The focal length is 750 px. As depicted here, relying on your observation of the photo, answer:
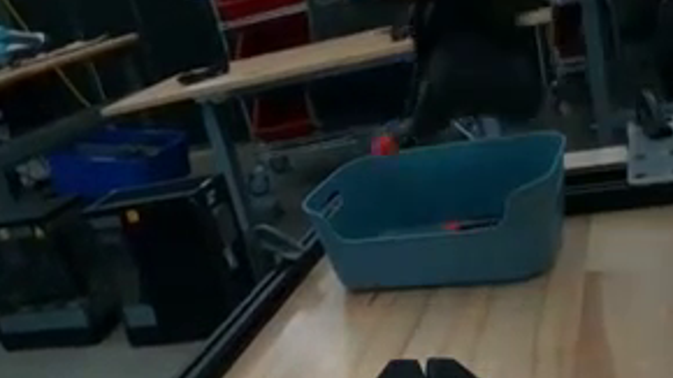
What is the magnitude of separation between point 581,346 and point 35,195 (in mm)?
3197

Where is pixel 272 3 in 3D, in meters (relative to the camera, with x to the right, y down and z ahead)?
(-0.303, -0.875, 3.688)

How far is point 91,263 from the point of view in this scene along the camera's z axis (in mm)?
2879

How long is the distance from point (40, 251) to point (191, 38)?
5.411 feet

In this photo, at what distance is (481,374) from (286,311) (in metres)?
0.209

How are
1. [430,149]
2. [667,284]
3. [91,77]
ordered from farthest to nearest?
1. [91,77]
2. [430,149]
3. [667,284]

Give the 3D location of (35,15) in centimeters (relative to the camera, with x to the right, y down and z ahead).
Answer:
(-172.4, -98.9, 444.3)

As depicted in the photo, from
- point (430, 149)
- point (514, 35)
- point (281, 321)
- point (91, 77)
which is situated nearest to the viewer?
point (514, 35)

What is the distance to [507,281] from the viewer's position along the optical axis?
22.60 inches

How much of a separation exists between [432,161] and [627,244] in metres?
0.188

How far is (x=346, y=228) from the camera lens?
0.680 m

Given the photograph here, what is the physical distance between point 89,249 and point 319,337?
8.169ft

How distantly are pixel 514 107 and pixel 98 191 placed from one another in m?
3.231

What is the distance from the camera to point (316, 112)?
3.607m

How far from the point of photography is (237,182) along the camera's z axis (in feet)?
11.184

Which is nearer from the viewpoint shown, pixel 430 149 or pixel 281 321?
pixel 281 321

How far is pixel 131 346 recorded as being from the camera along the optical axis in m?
2.661

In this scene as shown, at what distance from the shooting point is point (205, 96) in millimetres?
3150

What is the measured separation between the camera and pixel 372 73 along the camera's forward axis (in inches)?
135.65

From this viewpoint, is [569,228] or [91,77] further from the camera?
[91,77]

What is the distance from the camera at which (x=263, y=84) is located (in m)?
3.065

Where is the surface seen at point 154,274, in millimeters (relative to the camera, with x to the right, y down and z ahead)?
(-632, 301, 2604)

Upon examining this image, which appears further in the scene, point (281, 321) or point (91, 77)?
point (91, 77)
